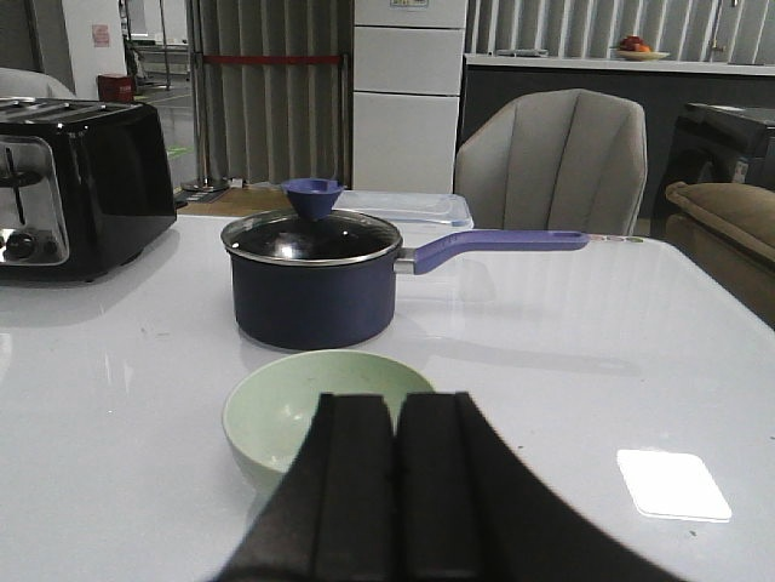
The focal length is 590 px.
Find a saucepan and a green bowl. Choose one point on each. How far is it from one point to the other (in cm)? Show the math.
Saucepan: at (315, 280), depth ≈ 51.6 cm
Green bowl: at (281, 398), depth ≈ 42.3 cm
Difference across the image ≈ 8.4 cm
Depth difference = 51.6 − 42.3 = 9.3 cm
Straight-line distance = √(difference across the image² + depth difference²) = √(8.4² + 9.3²) = 12.5 cm
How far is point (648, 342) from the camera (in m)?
0.595
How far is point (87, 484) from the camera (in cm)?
38.1
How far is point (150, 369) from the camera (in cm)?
51.3
